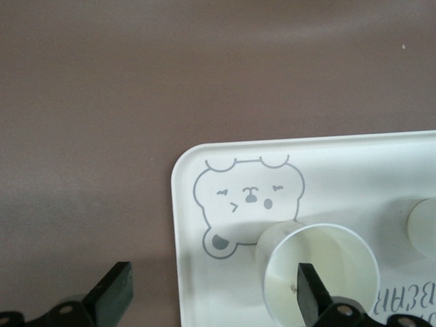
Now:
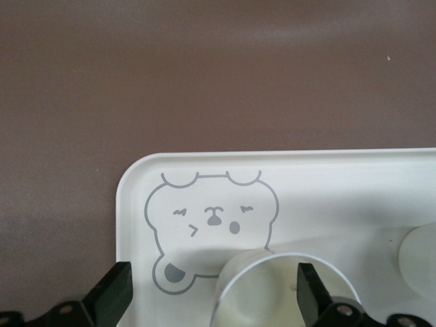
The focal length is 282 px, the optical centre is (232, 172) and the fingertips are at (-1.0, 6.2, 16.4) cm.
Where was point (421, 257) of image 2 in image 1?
[427, 225]
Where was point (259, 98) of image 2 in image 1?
[285, 91]
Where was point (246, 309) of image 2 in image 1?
[280, 270]
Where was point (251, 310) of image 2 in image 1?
[284, 270]
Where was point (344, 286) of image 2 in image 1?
[363, 249]
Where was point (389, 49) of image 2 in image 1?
[404, 38]
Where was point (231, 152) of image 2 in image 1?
[263, 140]
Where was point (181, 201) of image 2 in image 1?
[222, 183]
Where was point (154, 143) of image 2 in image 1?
[198, 135]
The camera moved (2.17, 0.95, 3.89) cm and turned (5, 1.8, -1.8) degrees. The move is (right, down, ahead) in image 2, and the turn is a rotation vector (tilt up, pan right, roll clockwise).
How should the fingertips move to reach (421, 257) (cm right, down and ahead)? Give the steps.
Same point in image 1: (427, 225)
Lens distortion: small
Without the rotation = (427, 225) rotated by (-5, -1.8, 1.8) degrees = (416, 256)
Parallax in x = 416 - 421 = -5 px, too small to triangulate
Estimated depth ≈ 21.8 cm
Right of the camera ≈ 14.8 cm
Down from the camera ≈ 6.7 cm
From the fingertips = (right, down, depth) - fingertips = (14.8, 6.7, 21.8) - (-1.0, 6.2, 16.4) = (15.8, 0.5, 5.4) cm
Between the fingers? no
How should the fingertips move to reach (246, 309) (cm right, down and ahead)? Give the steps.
Same point in image 1: (280, 270)
Lens distortion: small
Without the rotation = (280, 270) rotated by (-5, -1.8, 1.8) degrees = (269, 299)
Parallax in x = 269 - 246 = 23 px
Pixels from centre = 269 - 232 = 37 px
Depth = (focal length × move right - pixels from centre × move ahead) / parallax = (282 × 2.17 - 37 × 3.89) / 23 = (611.94 - 143.93) / 23 = 468.01 / 23 = 20.3 cm
Right of the camera = (x - centre x) × depth / focal length = (246 - 232) × 20.3 / 282 = 1.0 cm
Down from the camera = (y - centre y) × depth / focal length = (309 - 172) × 20.3 / 282 = 9.9 cm
From the fingertips = (right, down, depth) - fingertips = (1.0, 9.9, 20.3) - (-1.0, 6.2, 16.4) = (2.0, 3.7, 3.9) cm
Between the fingers? no
